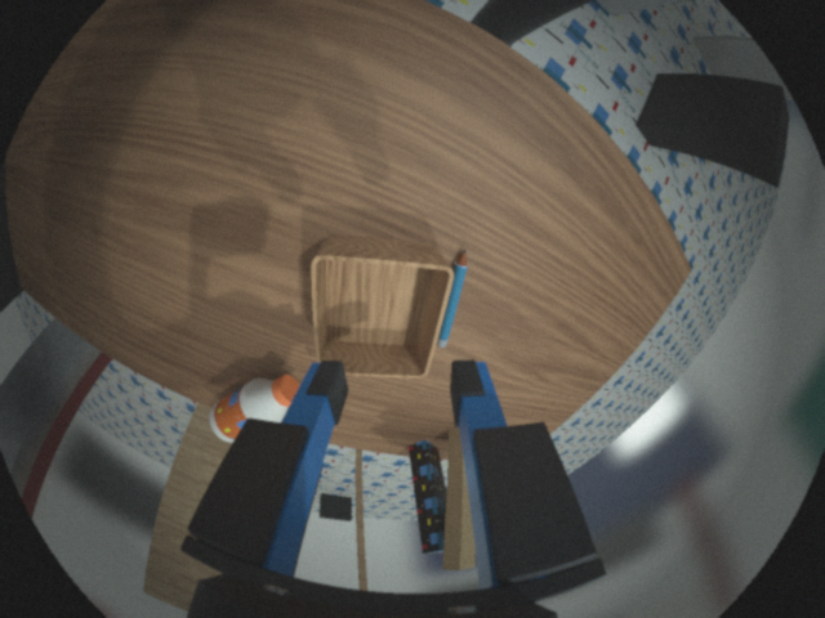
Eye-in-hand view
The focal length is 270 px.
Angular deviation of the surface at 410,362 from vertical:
0 deg
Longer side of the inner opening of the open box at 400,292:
10 centimeters
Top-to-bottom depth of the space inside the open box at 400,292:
4 centimeters
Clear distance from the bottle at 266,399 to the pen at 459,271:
15 centimeters
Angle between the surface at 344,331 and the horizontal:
0 deg
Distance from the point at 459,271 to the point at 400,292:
5 centimeters
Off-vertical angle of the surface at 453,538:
0 deg
